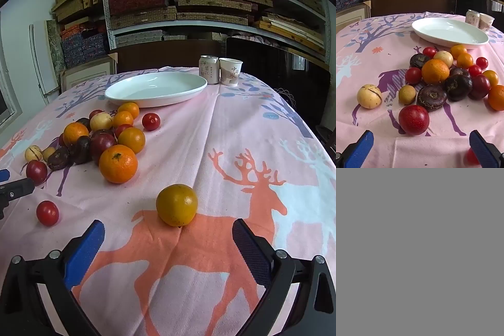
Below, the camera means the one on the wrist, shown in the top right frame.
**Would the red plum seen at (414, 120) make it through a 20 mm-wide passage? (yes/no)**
No.

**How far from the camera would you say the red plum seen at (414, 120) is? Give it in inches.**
5.2 in.

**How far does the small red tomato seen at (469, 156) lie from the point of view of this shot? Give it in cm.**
12.9 cm.

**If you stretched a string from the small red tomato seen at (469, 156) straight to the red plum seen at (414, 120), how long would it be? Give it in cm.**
8.7 cm.

